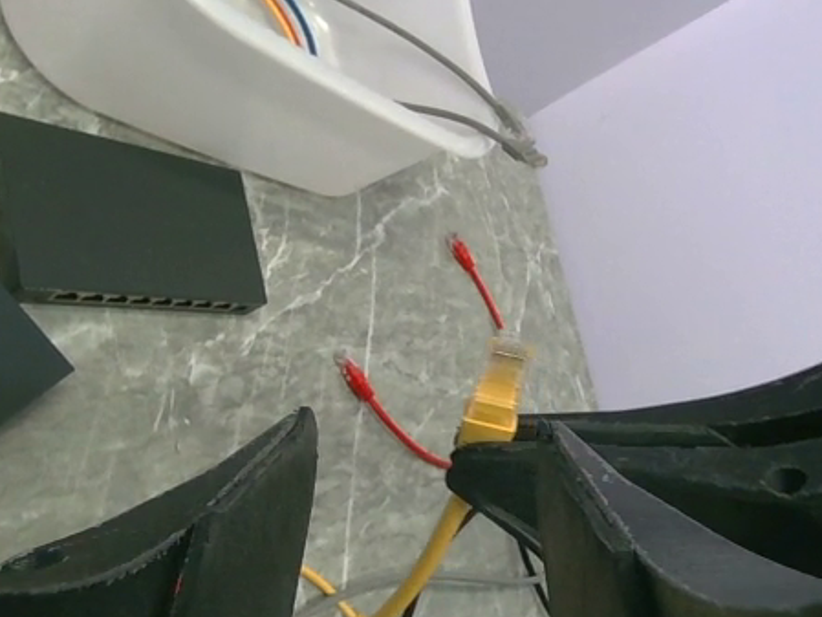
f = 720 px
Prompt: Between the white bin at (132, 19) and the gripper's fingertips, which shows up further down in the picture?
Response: the gripper's fingertips

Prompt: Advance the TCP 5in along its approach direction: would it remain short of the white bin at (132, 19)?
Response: yes

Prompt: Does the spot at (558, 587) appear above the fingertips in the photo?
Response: no

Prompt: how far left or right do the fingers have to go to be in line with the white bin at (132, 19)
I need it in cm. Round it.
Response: 16cm left

